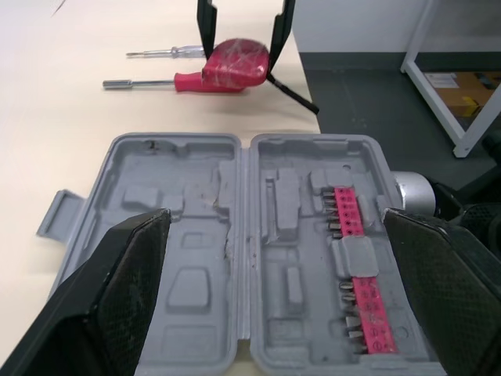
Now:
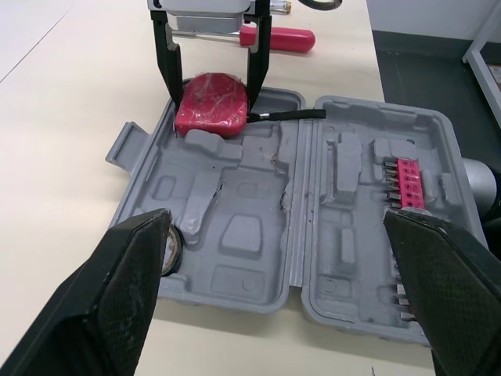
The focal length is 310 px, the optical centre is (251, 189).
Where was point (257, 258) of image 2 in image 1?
[206, 312]
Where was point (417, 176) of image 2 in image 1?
[354, 202]
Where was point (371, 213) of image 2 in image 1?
[315, 246]
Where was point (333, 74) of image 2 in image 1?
[269, 109]
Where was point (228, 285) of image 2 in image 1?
[178, 347]
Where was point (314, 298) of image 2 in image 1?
[263, 349]
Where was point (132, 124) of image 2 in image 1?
[65, 192]
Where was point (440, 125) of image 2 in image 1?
[370, 149]
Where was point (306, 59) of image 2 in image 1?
[241, 98]
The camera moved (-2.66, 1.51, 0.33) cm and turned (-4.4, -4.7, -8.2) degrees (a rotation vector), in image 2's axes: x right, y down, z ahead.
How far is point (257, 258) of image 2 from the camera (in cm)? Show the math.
Match in image 1: (206, 312)
Lens distortion: small
With the camera's turn undone = (206, 312) rotated by (4.4, 4.7, 8.2) degrees = (218, 279)
Shift in x = 218 − 257 = -39 px
Pixels from centre = 218 − 251 = -33 px
Depth = (focal length × move right − pixels from centre × move ahead) / shift = (310 × (-2.66) − (-33) × 0.33) / (-39) = (-824.6 − (-10.89)) / (-39) = -813.71 / (-39) = 20.9 cm
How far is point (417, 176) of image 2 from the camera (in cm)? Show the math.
Match in image 1: (354, 202)
Lens distortion: small
With the camera's turn undone = (354, 202) rotated by (4.4, 4.7, 8.2) degrees = (381, 195)
Shift in x = 381 − 417 = -36 px
Pixels from centre = 381 − 251 = 130 px
Depth = (focal length × move right − pixels from centre × move ahead) / shift = (310 × (-2.66) − 130 × 0.33) / (-36) = (-824.6 − 42.9) / (-36) = -867.5 / (-36) = 24.1 cm
